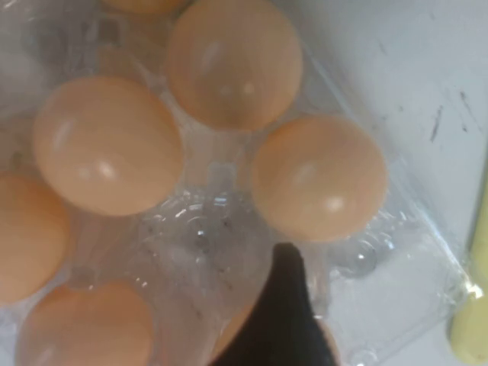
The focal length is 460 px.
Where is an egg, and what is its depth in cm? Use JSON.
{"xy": [234, 64], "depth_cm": 13.0}
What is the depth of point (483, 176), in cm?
20.0
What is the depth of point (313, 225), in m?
0.14
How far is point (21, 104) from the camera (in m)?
0.16
